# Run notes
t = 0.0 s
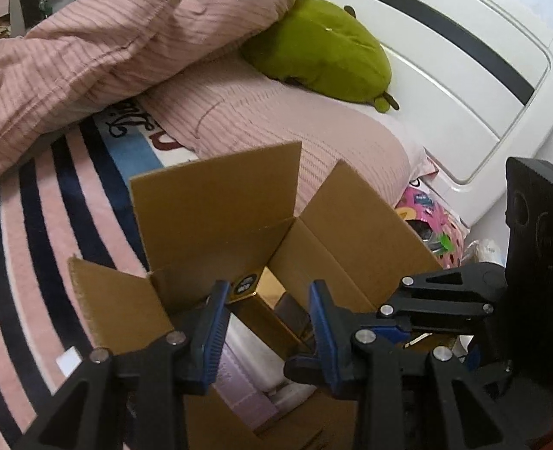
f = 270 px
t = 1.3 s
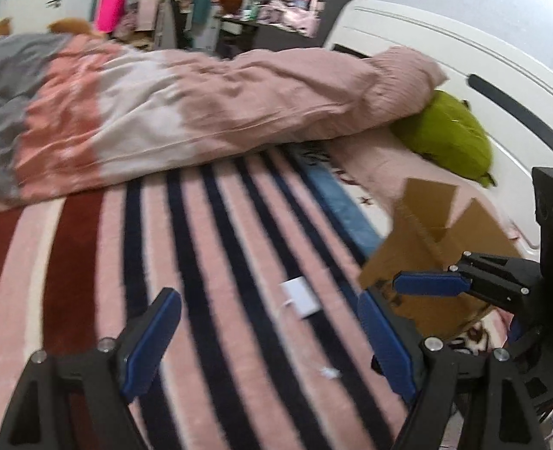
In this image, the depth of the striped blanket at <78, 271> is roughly 0.252 m.
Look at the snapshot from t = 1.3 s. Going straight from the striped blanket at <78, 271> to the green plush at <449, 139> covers 0.832 m.
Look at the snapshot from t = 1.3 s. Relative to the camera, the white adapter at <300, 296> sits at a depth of 0.323 m.
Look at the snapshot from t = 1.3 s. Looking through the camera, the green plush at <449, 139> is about 0.575 m away.
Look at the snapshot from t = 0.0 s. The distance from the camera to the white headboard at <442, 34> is 0.392 m.
